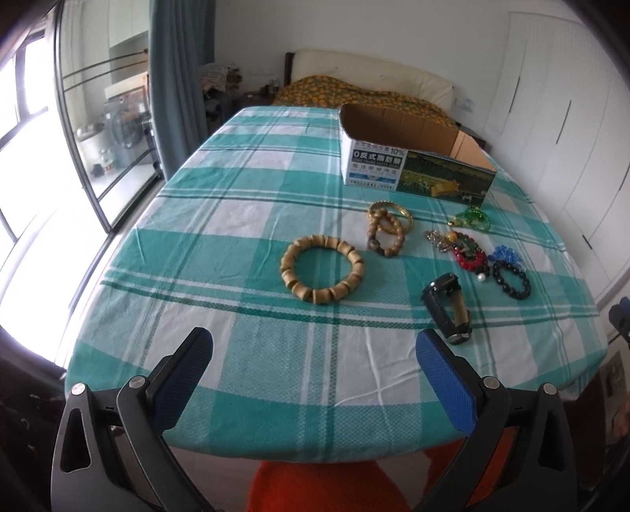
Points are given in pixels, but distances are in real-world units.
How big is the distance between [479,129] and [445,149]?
9.015 ft

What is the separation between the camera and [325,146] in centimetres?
47.6

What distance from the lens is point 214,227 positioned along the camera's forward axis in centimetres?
28.8

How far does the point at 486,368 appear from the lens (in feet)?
0.606

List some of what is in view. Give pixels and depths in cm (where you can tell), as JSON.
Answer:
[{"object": "tan wooden bead bracelet", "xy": [322, 273]}, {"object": "gold bangle", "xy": [387, 228]}, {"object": "glass door", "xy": [98, 138]}, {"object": "checked tablecloth", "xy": [236, 220], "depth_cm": 30.0}, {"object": "open cardboard box", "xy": [410, 157], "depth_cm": 32.3}, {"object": "black watch", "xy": [447, 307]}]

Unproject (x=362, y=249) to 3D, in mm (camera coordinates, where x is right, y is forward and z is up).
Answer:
(59, 282, 14)

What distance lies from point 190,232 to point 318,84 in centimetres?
208.8

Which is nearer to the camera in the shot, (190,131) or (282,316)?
(282,316)

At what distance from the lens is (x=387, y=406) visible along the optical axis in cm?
16.6

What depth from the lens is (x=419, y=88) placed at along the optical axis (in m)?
1.799

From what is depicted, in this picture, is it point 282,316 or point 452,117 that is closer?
point 282,316

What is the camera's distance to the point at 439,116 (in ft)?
5.981

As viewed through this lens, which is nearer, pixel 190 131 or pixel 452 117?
pixel 190 131

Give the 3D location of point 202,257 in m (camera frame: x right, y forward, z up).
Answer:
(-0.124, 0.255, 0.004)

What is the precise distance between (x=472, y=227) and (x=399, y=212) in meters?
0.135

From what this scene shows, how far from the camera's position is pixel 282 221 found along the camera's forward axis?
0.303m

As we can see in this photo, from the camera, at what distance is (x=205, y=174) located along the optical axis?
0.376 meters

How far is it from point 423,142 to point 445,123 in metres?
1.943
